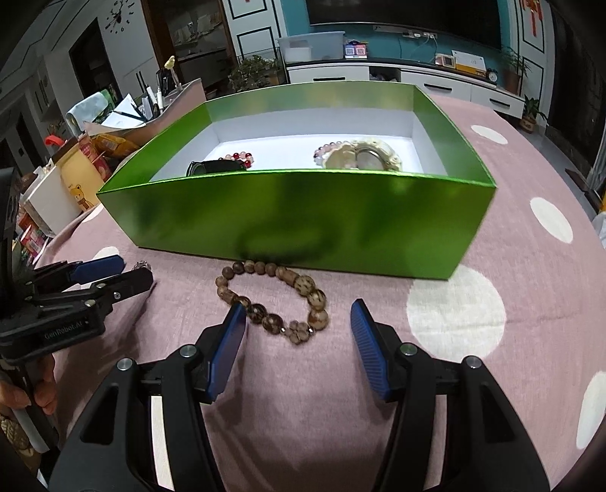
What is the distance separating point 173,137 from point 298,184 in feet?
0.715

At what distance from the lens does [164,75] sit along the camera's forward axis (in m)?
0.367

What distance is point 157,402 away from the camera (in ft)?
0.328

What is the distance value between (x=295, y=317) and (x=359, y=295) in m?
0.040

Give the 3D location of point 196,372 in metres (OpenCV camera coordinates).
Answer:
(-0.036, 0.044, 0.067)

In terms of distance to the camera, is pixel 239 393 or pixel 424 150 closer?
pixel 239 393

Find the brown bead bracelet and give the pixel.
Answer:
[274,299]

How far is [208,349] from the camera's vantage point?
0.258 feet

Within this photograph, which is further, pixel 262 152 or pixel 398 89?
pixel 262 152

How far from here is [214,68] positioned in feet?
8.581

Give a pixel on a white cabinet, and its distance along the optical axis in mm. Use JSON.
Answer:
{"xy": [416, 81], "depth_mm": 1228}

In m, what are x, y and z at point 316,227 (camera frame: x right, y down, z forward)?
(0.008, -0.009, 0.116)

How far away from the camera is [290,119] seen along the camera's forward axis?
0.865 feet

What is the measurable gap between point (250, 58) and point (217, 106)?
76.38 inches

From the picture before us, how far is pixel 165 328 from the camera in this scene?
0.444ft

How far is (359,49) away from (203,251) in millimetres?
1874

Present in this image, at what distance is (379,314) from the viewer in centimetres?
12.3

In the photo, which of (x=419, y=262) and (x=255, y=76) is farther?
(x=255, y=76)

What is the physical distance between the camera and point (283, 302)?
138mm
